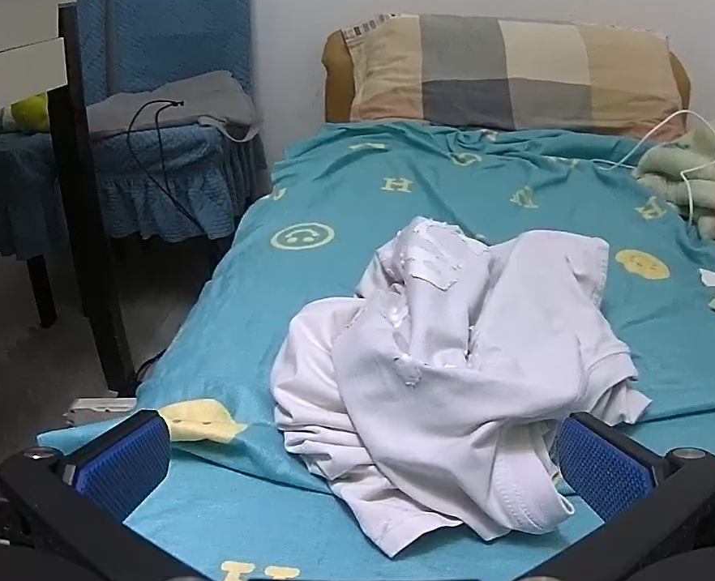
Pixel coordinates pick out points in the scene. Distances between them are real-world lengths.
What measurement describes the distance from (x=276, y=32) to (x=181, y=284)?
69.2 cm

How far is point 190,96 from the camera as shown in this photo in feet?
4.480

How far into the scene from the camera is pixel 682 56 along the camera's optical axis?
1.306 meters

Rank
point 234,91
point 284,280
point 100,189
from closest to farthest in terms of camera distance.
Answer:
point 284,280 < point 100,189 < point 234,91

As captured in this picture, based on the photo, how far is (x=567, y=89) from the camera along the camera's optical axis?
1.130 m

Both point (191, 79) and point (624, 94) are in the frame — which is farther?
point (191, 79)

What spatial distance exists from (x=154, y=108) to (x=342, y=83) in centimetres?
42.6

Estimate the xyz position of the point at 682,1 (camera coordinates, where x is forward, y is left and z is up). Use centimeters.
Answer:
(124.4, -81.5, 72.1)

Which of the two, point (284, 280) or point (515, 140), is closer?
point (284, 280)

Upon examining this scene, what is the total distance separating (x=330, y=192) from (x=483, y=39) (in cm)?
57.3

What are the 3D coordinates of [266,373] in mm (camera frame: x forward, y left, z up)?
(502, 76, -70)

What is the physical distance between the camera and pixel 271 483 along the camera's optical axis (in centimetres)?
38.5

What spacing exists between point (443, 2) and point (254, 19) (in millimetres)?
484

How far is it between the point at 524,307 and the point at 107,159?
1.011 m

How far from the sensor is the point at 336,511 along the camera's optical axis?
1.170 ft

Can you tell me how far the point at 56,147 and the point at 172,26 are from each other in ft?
2.206

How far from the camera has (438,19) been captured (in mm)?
1225

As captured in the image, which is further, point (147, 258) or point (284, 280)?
point (147, 258)

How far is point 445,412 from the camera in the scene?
33.8 cm

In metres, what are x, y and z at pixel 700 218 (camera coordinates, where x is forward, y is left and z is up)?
(0.769, -0.489, 0.101)

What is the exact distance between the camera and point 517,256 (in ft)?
1.581

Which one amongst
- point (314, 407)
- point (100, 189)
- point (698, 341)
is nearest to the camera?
point (314, 407)

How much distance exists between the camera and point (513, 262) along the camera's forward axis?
1.556 feet
